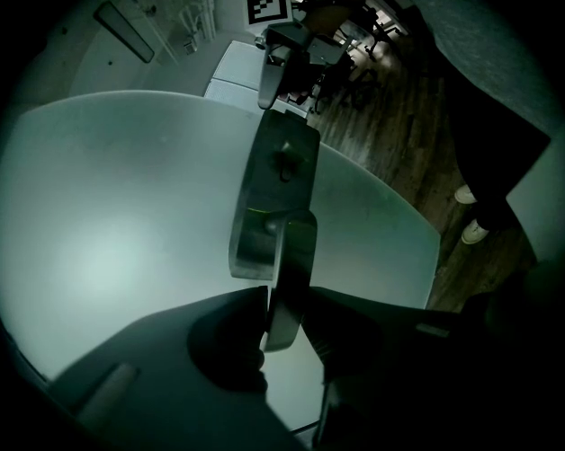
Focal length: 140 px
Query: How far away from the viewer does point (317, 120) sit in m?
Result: 2.15
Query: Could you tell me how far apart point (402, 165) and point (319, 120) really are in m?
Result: 1.93
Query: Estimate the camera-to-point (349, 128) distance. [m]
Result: 1.38
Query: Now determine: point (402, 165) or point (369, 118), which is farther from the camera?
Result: point (369, 118)
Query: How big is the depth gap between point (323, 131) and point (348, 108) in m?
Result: 0.53
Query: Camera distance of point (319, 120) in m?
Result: 2.05
